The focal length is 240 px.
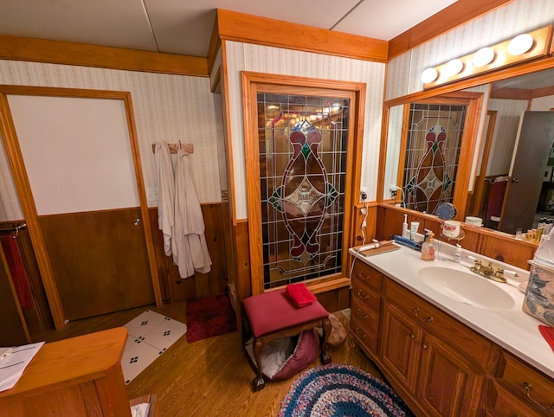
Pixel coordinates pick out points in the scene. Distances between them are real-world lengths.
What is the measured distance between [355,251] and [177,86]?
87.4 inches

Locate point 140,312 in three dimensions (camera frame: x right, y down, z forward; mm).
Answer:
(-1446, 1106, 2498)

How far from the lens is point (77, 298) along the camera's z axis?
2346mm

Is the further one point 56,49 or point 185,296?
point 185,296

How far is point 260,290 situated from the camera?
2.04m

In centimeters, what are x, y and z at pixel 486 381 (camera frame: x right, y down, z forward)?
(92, 76, 104)

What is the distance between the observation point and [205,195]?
2541mm

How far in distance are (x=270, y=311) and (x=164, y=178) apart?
1552 millimetres

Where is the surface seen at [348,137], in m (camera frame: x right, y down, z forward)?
(0.63, -0.62, 2.07)

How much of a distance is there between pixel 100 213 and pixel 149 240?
19.8 inches

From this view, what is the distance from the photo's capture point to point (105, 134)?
7.14ft

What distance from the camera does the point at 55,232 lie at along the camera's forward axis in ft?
7.14

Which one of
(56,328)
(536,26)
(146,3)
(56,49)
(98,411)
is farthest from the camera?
(56,328)

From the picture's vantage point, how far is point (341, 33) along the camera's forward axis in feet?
6.03

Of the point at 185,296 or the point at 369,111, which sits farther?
the point at 185,296

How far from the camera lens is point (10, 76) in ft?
6.07

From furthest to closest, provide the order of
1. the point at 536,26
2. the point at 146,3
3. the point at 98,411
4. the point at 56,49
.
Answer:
1. the point at 56,49
2. the point at 146,3
3. the point at 536,26
4. the point at 98,411

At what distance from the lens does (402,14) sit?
5.24 feet

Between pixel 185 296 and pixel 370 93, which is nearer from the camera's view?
pixel 370 93

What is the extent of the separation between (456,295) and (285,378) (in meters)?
1.30

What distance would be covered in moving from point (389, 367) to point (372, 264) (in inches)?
27.8

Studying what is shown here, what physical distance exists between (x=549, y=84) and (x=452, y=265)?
108 cm

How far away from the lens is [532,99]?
1.25 meters
